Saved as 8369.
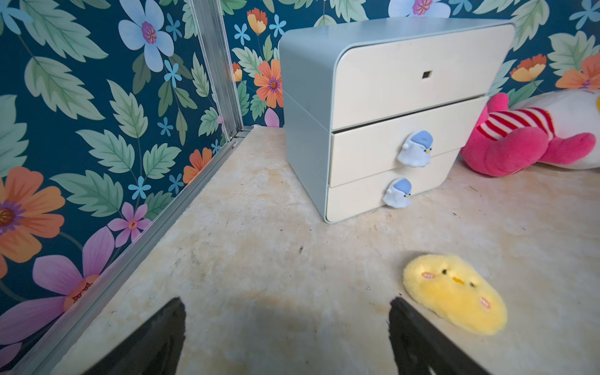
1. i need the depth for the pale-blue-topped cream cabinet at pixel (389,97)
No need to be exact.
17 centimetres.
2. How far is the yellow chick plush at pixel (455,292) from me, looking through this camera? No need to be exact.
16 centimetres.
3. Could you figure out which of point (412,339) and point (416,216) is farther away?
Point (416,216).
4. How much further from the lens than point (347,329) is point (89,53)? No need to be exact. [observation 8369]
7 centimetres.
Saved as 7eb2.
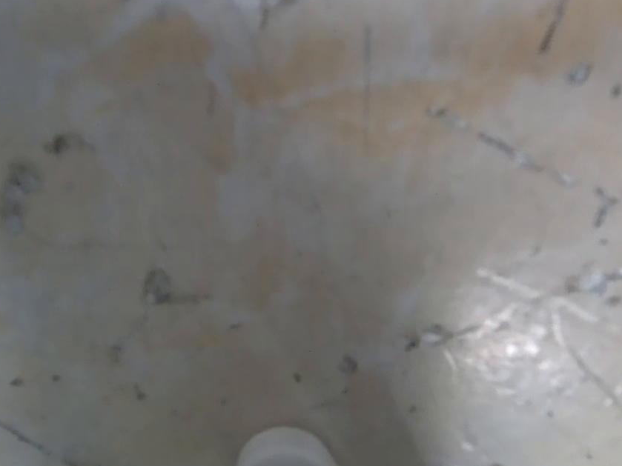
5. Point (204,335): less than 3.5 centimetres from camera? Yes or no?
No.
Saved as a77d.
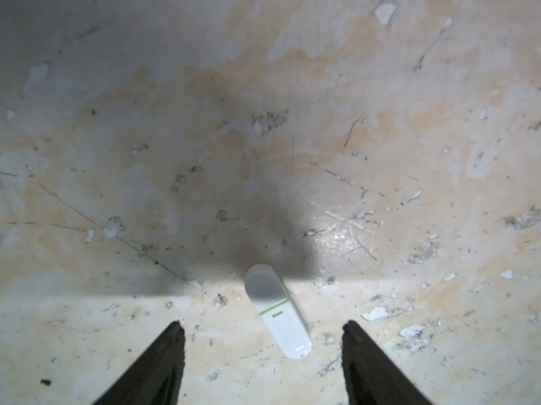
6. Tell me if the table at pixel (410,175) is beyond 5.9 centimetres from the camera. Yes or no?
Yes.
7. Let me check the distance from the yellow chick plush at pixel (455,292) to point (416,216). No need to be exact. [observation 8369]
10 centimetres.
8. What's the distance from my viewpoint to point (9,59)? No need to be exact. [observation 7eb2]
6 centimetres.
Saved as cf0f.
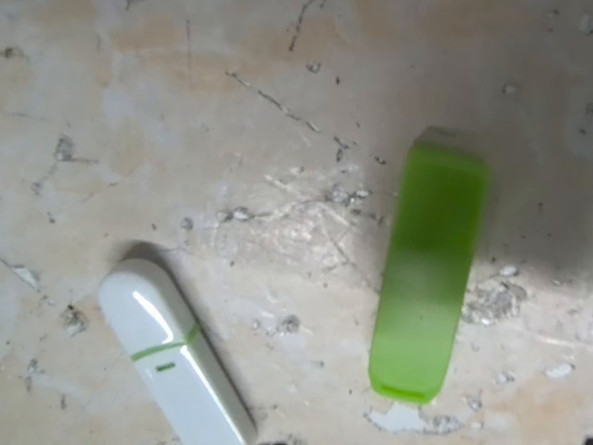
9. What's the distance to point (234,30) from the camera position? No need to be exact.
11 centimetres.
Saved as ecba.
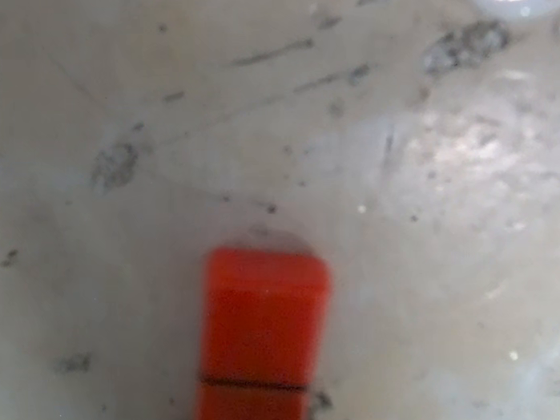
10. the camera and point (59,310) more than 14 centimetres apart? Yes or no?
No.
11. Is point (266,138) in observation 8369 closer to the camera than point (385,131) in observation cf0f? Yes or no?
No.
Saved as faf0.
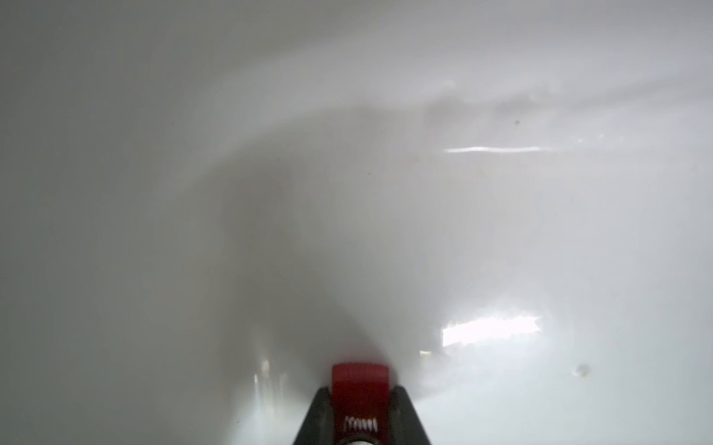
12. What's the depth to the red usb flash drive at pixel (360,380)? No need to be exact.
9 centimetres.
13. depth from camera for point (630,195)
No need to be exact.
7 centimetres.
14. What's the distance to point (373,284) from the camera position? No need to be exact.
9 centimetres.
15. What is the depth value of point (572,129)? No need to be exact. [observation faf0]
7 centimetres.
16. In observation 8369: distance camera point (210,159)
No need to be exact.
44 centimetres.
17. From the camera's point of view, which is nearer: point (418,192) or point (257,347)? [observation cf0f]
Point (418,192).
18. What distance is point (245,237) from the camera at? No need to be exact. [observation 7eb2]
7 centimetres.
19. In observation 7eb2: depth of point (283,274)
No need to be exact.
7 centimetres.
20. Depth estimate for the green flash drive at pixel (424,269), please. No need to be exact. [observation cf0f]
11 centimetres.
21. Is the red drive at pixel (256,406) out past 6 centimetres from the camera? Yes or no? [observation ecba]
Yes.
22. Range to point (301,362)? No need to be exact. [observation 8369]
15 centimetres.
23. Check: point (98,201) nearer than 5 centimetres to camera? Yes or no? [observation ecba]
No.
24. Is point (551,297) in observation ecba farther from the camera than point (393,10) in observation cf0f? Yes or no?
No.
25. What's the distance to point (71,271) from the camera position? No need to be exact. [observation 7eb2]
7 centimetres.
